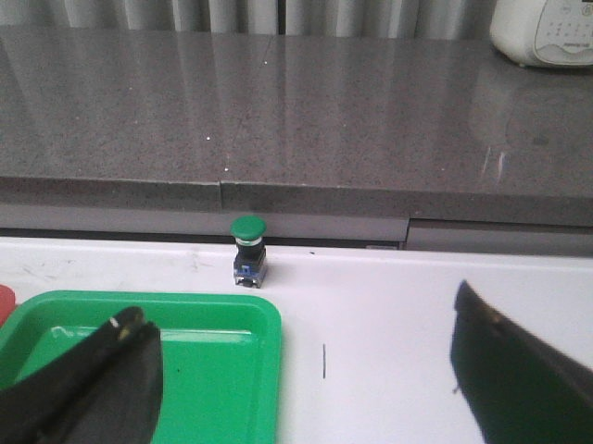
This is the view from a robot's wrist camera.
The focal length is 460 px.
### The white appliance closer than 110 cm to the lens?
Yes

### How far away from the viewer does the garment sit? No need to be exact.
No garment in this image

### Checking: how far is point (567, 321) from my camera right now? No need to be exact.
48 cm

